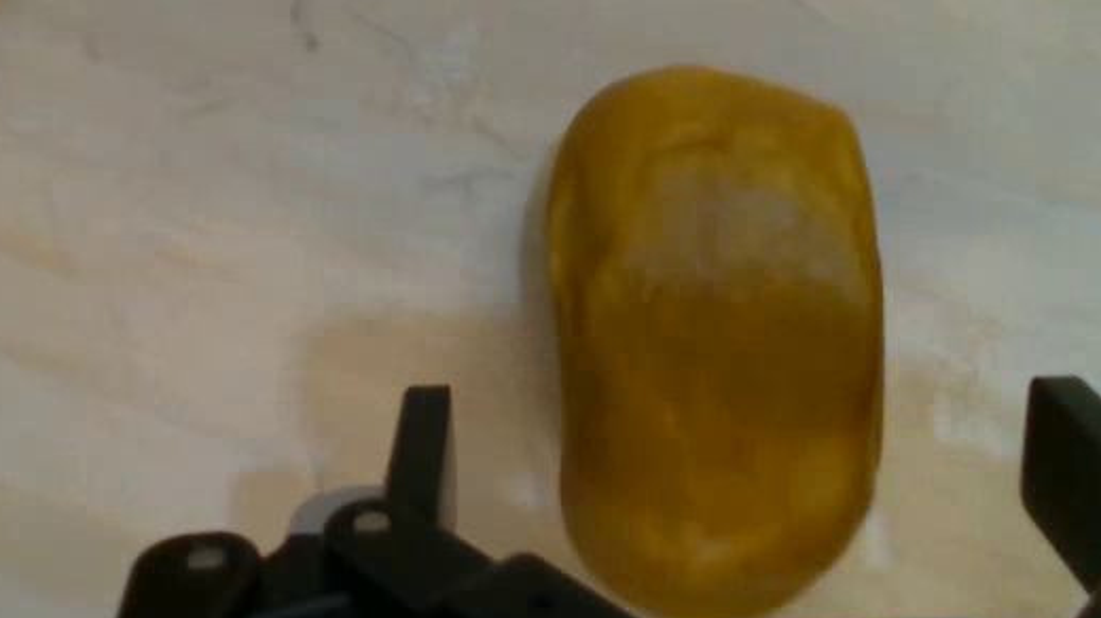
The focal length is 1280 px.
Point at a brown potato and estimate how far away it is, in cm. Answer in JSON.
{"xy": [716, 331], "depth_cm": 20.5}
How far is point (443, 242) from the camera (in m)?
0.267
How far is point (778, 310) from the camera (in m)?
0.205
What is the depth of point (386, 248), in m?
0.269
